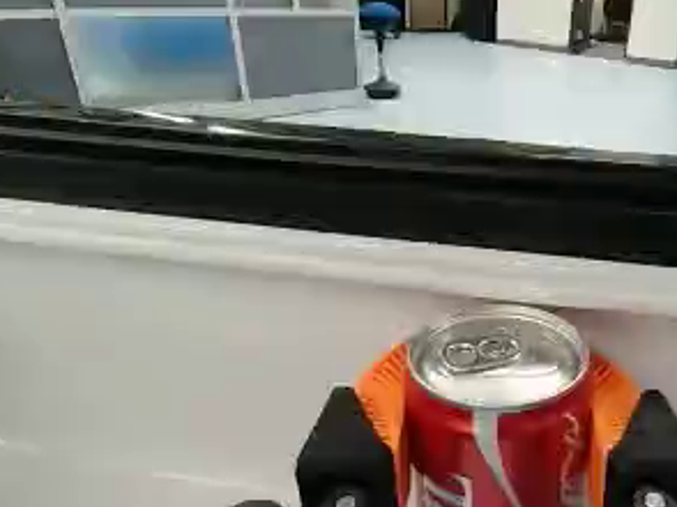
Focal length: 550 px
Query: Between the silver lid at (500, 360) and pixel (215, 236), which is at greater depth?
Result: Pixel (215, 236)
Query: Which is nearer to the camera, would you say: pixel (238, 63) or pixel (643, 14)?
Result: Pixel (238, 63)
Query: Seen from the camera, which is farther off, pixel (314, 86) or pixel (613, 5)?
Result: Pixel (613, 5)
Query: camera to pixel (72, 88) distance pls
Result: Approximately 3.48m
Query: Give the depth of pixel (604, 8) relative to the camera.
Result: Approximately 6.76m
